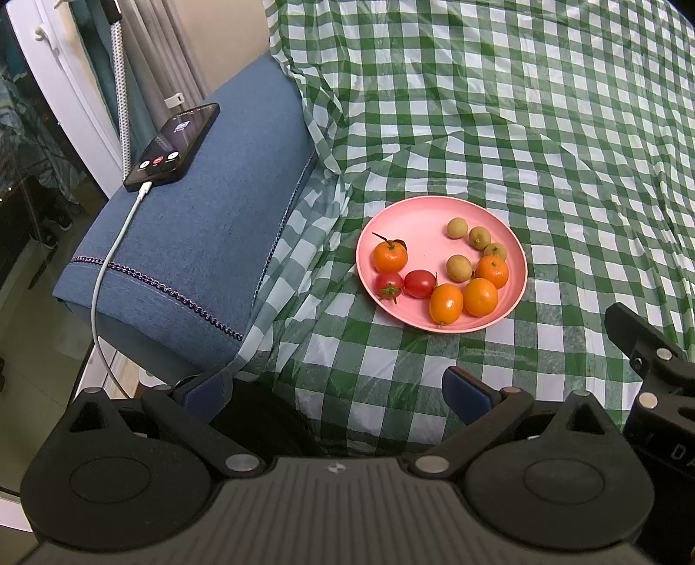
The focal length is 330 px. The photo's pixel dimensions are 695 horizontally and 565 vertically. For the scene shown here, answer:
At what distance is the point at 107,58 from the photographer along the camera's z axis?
0.478m

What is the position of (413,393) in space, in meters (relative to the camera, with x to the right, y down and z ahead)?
(0.071, 0.099, 0.289)

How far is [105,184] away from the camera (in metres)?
0.809

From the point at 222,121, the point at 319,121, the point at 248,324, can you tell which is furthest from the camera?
the point at 319,121

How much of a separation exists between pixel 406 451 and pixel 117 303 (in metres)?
0.279

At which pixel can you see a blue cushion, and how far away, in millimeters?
[204, 244], 262 millimeters

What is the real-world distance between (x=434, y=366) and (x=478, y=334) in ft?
0.196

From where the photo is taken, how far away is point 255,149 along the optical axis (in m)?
0.337

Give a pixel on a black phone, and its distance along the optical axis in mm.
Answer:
(174, 148), 292 mm

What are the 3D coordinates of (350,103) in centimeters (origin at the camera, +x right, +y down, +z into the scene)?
(2.3, -35.2, 54.2)

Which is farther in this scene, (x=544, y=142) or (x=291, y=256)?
(x=544, y=142)

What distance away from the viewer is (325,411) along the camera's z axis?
0.295 meters

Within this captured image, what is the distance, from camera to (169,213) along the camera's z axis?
25.6 cm

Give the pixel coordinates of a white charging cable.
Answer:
(99, 278)

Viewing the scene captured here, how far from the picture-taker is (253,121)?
35.6 centimetres

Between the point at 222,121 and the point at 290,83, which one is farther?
the point at 290,83

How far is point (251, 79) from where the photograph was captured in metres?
0.433

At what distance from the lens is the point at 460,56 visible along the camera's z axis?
1.544ft

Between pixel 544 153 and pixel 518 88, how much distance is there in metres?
0.153

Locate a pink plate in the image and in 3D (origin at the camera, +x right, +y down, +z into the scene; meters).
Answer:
[417,217], at (0.102, -0.091, 0.400)

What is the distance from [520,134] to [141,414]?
635 mm

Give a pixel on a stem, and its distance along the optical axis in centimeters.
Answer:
(389, 243), 35.0 centimeters
